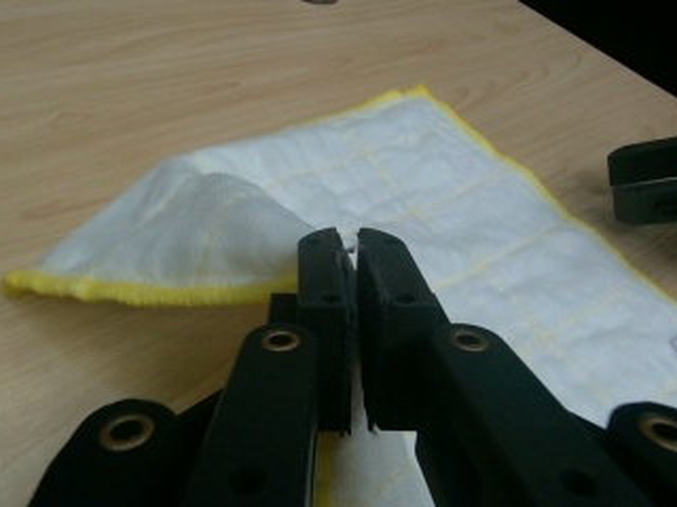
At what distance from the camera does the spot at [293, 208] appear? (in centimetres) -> 22.4 cm
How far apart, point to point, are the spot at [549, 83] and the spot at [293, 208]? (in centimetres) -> 29.1 cm
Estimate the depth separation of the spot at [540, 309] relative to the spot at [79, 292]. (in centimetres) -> 6.8 cm
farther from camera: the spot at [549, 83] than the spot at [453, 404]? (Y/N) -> Y
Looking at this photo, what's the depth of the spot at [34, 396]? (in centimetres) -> 14.4 cm
